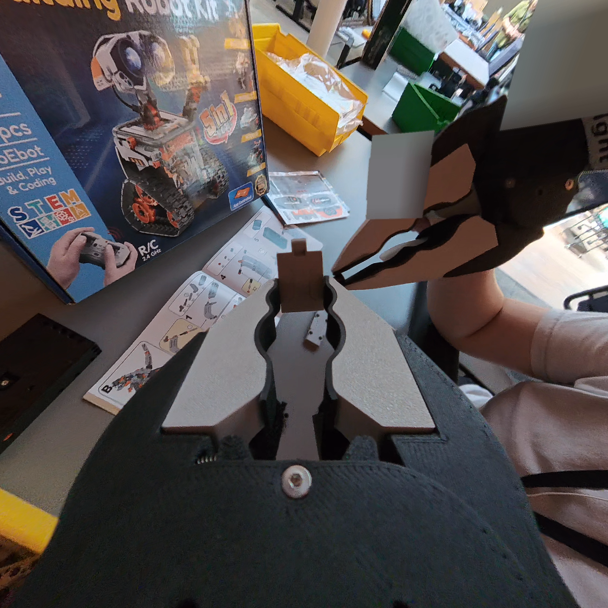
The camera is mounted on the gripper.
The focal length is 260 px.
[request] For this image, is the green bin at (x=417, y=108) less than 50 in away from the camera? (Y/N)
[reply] Y.
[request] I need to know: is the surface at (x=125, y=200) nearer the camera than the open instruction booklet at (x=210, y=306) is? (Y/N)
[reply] Y.
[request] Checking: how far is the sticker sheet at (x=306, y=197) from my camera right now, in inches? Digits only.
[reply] 20.0
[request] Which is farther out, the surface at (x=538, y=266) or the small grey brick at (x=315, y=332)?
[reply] surface at (x=538, y=266)
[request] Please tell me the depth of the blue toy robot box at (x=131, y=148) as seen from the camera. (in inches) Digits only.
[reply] 9.4
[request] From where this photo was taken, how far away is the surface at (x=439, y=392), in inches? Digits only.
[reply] 2.8
